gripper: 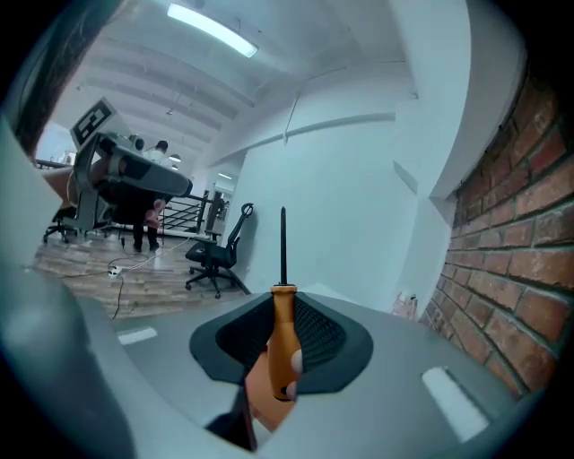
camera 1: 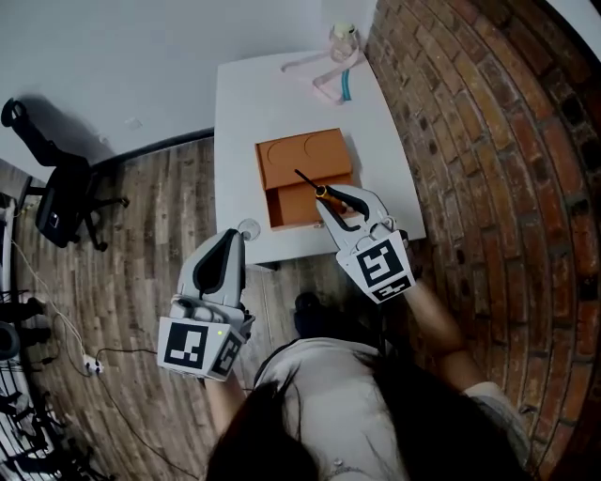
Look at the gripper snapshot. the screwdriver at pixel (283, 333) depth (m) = 0.1
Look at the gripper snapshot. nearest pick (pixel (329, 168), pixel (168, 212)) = pixel (329, 168)
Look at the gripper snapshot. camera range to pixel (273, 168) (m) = 1.6
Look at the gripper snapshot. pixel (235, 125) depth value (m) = 3.0
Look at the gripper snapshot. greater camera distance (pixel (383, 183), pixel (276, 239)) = pixel (276, 239)
